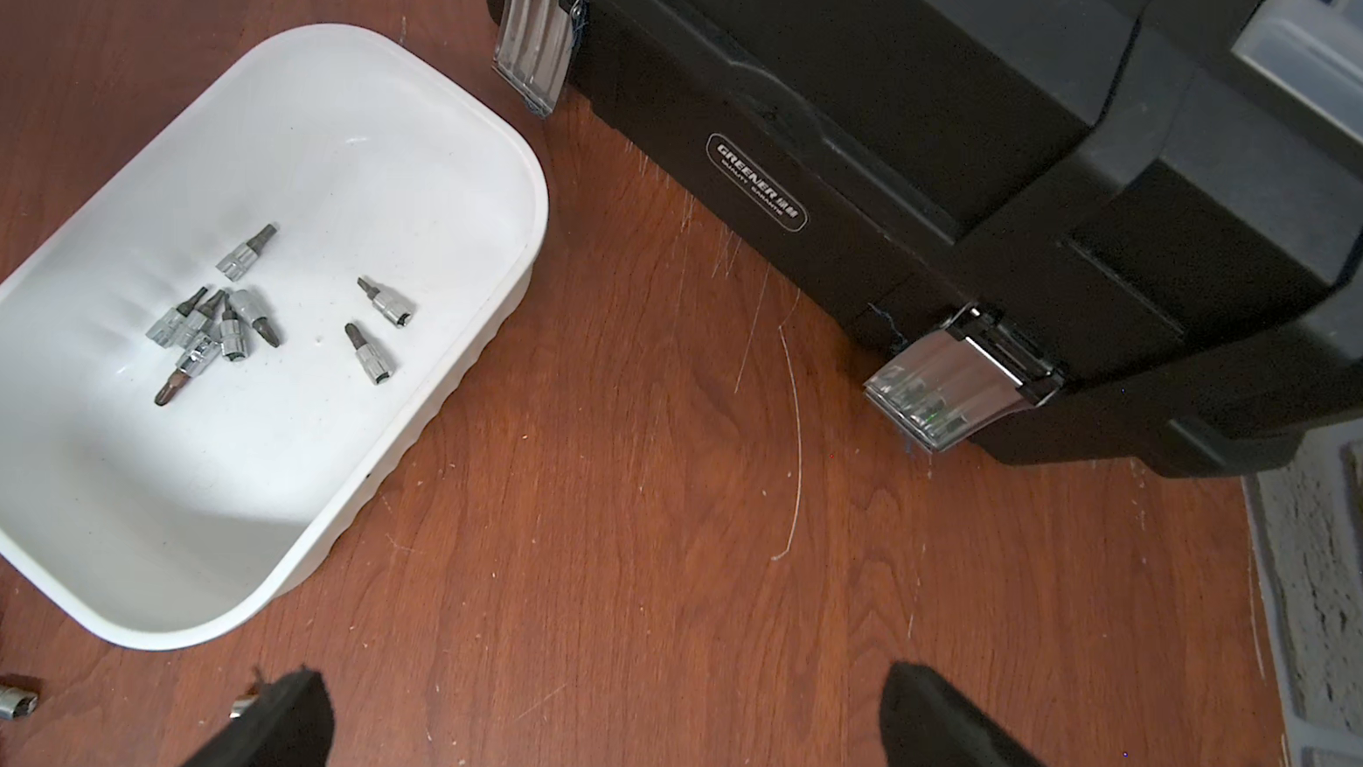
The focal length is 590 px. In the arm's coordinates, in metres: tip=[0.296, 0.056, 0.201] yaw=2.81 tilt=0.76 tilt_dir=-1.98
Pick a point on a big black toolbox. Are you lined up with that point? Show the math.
Big black toolbox: at (914, 53)
Where the gripper would land if lowered vertically: (582, 613)
Offset right in the picture ≈ 0.093 m
Offset up in the picture ≈ 0.162 m
Picture right, in the arm's axes = (cos(yaw), sin(yaw)) = (cos(2.81), sin(2.81)) = (-0.946, 0.326)
Picture up, in the arm's axes = (-sin(yaw), cos(yaw)) = (-0.326, -0.946)
Move = offset right × picture right + offset up × picture up = 0.093 × (-0.946, 0.326) + 0.162 × (-0.326, -0.946) = (-0.141, -0.123) m
Target = tip + move = (0.296, 0.056) + (-0.141, -0.123) = (0.155, -0.067) m
Length of the move = √((-0.141)² + (-0.123)²) = 0.187 m
Lined up (within 0.02 m)? 0.187 ≥ 0.02, so no
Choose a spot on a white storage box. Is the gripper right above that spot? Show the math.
White storage box: at (163, 516)
Where the gripper would land if lowered vertically: (582, 613)
Offset right in the picture ≈ -0.196 m
Offset up in the picture ≈ 0.038 m
Picture right, in the arm's axes = (cos(yaw), sin(yaw)) = (cos(2.81), sin(2.81)) = (-0.946, 0.326)
Picture up, in the arm's axes = (-sin(yaw), cos(yaw)) = (-0.326, -0.946)
Move = offset right × picture right + offset up × picture up = -0.196 × (-0.946, 0.326) + 0.038 × (-0.326, -0.946) = (0.173, -0.100) m
Target = tip + move = (0.296, 0.056) + (0.173, -0.100) = (0.469, -0.044) m
Length of the move = √(0.173² + (-0.100)²) = 0.200 m
Lined up (within 0.02 m)? 0.200 ≥ 0.02, so no
